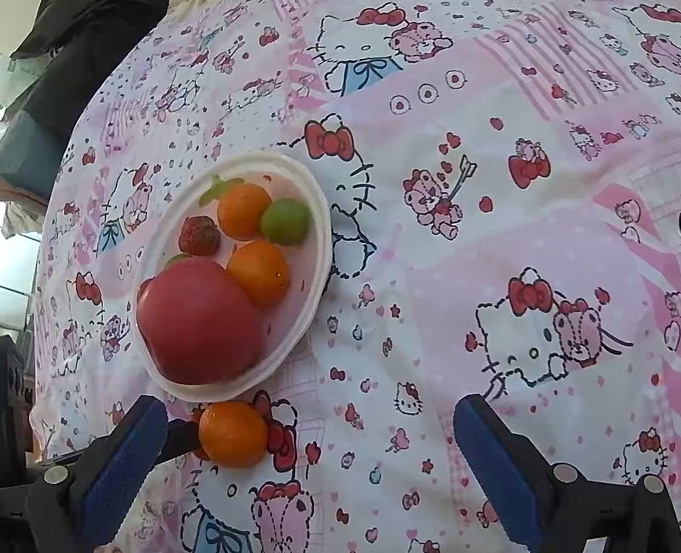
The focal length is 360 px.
Query: The spot at pixel (250, 479) to the spot at pixel (432, 207), how far? [mm] Roughly is fine. Answer in JSON.
Result: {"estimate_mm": 201}
Query: So how far away from us is the plate at (319, 237) in this picture? [mm] Roughly is fine. Answer in JSON.
Result: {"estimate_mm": 227}
Query: how far is it the spot at pixel (578, 245) to the spot at pixel (494, 163)
[mm] Roughly is fine. Answer in JSON.
Result: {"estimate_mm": 71}
Query: Tell me how far into the scene the spot at pixel (68, 387) sits, measured from the camera. [mm] Roughly is fine. Answer in JSON.
Result: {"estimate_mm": 302}
Query: Depth of the spot at pixel (578, 245) from the viewer? [mm] Roughly is fine. Answer in JSON.
Result: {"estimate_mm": 152}
Query: Check whether the distance from the camera to the spot at pixel (432, 207) exceeds 100 millimeters. Answer in JSON.
Result: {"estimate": true}
